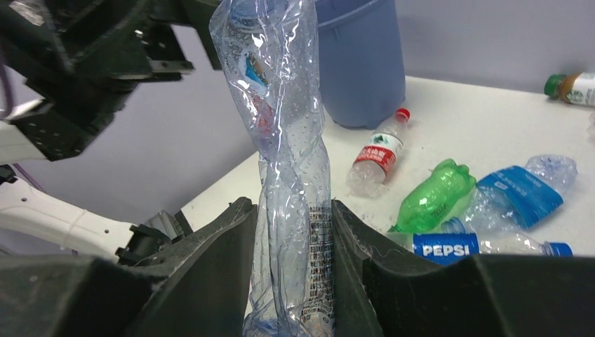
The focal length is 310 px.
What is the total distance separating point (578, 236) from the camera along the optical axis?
15.19 inches

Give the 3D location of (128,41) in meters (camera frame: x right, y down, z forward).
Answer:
(-0.116, -0.088, 0.210)

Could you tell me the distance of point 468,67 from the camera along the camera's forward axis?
70.5cm

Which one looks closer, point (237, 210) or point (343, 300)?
point (343, 300)

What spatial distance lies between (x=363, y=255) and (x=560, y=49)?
695 millimetres

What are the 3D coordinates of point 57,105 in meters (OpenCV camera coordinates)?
(-0.235, -0.062, 0.297)

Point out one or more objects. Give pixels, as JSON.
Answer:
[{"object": "crumpled clear bottle", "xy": [288, 140]}]

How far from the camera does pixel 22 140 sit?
33.1 cm

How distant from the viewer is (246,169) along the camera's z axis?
819 millimetres

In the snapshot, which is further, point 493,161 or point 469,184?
point 493,161

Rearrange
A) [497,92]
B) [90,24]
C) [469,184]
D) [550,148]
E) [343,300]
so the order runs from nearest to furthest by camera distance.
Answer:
[343,300] < [90,24] < [469,184] < [550,148] < [497,92]

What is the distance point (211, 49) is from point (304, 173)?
0.211 metres

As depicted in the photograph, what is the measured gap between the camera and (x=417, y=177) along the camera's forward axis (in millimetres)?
566

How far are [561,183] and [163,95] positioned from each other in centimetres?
77.1

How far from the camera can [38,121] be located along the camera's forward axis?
0.309m

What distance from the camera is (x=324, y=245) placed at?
0.371ft

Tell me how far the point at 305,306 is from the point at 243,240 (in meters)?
0.032

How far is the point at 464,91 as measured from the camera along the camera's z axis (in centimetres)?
70.3
